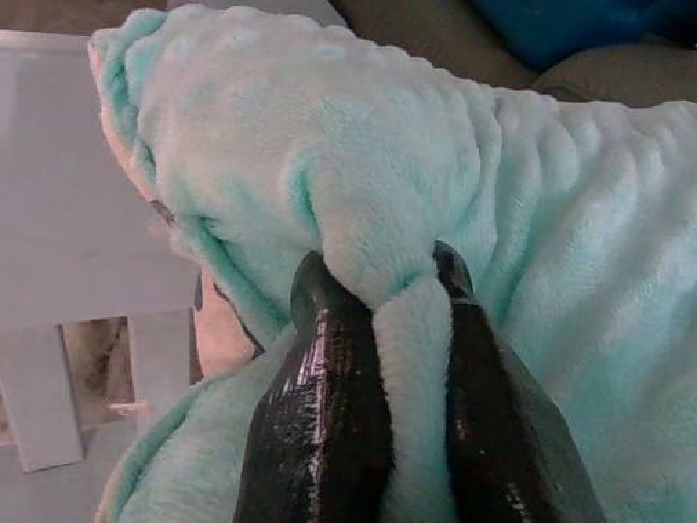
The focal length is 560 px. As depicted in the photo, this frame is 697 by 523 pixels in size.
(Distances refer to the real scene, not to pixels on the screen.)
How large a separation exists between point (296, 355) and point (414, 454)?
0.74 inches

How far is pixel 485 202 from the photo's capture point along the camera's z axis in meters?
0.121

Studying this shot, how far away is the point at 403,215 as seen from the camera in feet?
0.260

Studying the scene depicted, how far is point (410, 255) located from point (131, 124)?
0.301 feet

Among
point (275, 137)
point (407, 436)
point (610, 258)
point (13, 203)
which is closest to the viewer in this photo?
point (407, 436)

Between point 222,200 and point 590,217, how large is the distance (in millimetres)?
77

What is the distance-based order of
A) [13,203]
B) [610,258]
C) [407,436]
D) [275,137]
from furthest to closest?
1. [13,203]
2. [610,258]
3. [275,137]
4. [407,436]

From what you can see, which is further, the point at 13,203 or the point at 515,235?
the point at 13,203

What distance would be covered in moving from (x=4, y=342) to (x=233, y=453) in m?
0.347

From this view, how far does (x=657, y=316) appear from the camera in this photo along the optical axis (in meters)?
0.105

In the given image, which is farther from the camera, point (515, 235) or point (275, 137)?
point (515, 235)

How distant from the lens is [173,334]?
0.419 meters

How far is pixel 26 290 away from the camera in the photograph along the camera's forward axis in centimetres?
34.8

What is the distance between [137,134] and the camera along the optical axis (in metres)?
0.129

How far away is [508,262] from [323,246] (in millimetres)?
56

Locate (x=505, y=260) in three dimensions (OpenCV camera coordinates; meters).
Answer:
(0.034, 0.000, 0.120)

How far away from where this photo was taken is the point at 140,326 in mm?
402

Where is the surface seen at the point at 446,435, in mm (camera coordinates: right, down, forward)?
(11, 19, 61)

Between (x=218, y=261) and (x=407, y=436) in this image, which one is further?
(x=218, y=261)

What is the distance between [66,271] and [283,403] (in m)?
0.329

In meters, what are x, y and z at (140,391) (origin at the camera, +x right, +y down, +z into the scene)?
(-0.165, 0.103, 0.450)

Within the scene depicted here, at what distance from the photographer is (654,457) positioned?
0.277 feet

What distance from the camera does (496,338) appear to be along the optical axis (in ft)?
0.230
